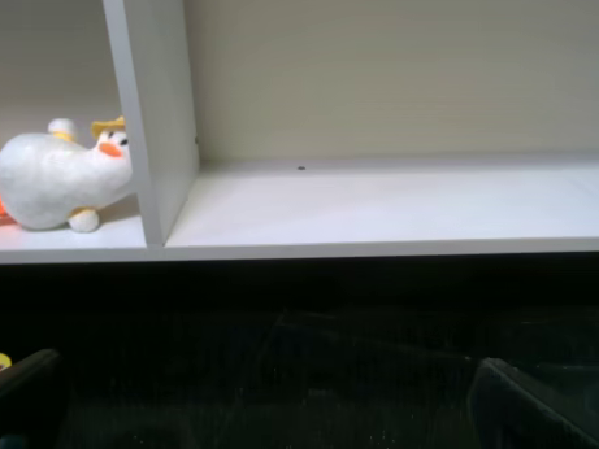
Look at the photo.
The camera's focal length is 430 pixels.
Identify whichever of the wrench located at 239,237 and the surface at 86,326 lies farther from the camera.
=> I don't see the wrench anywhere in the frame.
How far back from the lens is the surface at 376,104?
=> 477 mm
Which has more distance from the camera: the white shelf located at 153,110 or the surface at 598,82?
=> the surface at 598,82
